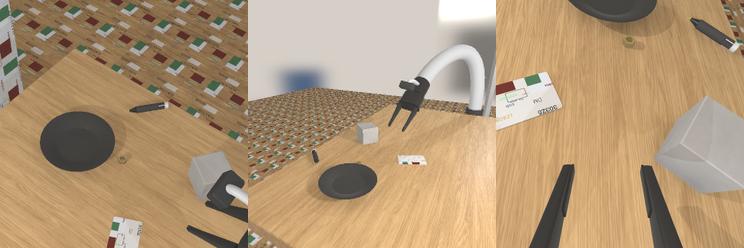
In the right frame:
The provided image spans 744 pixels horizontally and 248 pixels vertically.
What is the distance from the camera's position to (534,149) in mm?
191

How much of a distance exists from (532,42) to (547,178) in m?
0.177

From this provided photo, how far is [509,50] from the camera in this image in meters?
0.231

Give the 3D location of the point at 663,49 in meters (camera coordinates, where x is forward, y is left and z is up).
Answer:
(0.287, -0.065, 0.111)

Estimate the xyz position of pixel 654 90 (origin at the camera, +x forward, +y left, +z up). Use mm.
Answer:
(253, -46, 44)

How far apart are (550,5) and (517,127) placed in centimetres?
19.8

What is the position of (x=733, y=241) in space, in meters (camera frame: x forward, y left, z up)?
(0.198, -0.115, -0.120)

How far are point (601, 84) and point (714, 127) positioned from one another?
13.7 centimetres

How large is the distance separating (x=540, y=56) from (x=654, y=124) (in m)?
0.168

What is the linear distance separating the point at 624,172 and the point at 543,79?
0.145m

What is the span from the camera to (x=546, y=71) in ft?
0.757

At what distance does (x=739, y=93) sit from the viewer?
0.928ft

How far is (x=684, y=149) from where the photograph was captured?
16.3cm

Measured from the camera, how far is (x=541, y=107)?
0.210m

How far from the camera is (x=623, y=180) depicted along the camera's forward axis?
19.8 centimetres

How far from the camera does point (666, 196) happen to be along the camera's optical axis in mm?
202

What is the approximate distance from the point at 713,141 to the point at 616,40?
194 millimetres

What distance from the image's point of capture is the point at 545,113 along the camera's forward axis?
0.685 feet
